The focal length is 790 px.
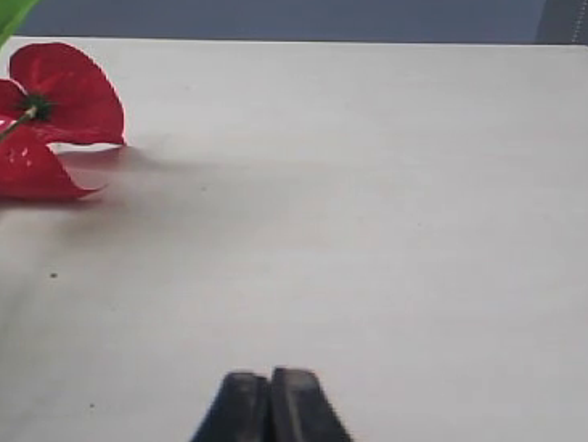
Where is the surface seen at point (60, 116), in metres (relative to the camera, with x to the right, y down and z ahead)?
(-0.136, -0.061, 0.459)

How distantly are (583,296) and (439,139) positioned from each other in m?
0.170

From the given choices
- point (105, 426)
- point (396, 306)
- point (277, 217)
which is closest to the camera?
point (105, 426)

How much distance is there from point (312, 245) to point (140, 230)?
0.098m

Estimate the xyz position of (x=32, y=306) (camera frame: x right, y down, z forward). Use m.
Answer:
(-0.129, 0.042, 0.391)

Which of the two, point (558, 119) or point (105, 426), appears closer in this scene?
point (105, 426)

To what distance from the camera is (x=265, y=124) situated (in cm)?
55.8

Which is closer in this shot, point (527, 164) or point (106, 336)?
point (106, 336)

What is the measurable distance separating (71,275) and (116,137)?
0.115 meters

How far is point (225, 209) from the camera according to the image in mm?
470

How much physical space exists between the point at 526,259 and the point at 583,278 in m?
0.032

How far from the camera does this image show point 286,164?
1.694 ft

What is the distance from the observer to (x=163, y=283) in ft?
1.349

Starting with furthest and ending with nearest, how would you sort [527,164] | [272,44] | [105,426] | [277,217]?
[272,44] > [527,164] > [277,217] > [105,426]

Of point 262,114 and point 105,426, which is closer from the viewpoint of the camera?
point 105,426

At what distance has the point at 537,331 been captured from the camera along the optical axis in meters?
0.403

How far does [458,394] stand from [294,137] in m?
0.239

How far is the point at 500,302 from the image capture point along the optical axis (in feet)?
1.376

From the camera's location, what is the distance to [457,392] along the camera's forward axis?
36.6 cm

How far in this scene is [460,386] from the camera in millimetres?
369

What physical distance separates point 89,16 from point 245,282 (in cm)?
66.2

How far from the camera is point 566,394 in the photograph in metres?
0.370

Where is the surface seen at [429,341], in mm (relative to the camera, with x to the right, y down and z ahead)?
(67, 59, 392)
